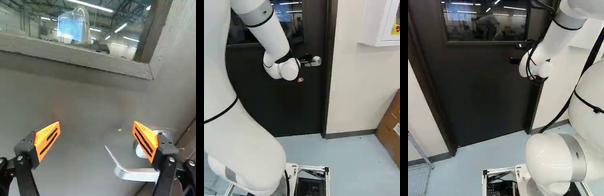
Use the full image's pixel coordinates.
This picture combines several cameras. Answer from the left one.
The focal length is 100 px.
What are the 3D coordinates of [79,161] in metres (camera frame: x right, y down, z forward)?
(-0.047, 0.155, 0.230)

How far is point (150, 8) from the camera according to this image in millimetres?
142

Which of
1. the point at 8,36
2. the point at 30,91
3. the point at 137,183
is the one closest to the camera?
the point at 8,36

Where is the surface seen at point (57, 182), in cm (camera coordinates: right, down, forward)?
(-11.3, 23.8, 25.7)

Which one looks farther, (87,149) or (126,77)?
(87,149)

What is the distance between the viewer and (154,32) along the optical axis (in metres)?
0.144

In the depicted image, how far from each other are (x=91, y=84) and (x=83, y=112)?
0.055 metres

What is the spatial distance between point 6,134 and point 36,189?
0.168 m

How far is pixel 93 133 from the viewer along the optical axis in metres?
0.201

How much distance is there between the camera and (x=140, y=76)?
6.07 inches

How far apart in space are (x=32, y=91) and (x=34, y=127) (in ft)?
0.243

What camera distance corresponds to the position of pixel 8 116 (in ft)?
0.544

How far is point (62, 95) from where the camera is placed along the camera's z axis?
0.162 meters

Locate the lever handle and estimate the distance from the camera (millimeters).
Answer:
(137, 175), 158 millimeters

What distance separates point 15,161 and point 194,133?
0.312 metres

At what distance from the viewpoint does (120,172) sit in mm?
159

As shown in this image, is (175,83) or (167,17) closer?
(167,17)

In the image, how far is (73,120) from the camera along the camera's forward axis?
0.184 m
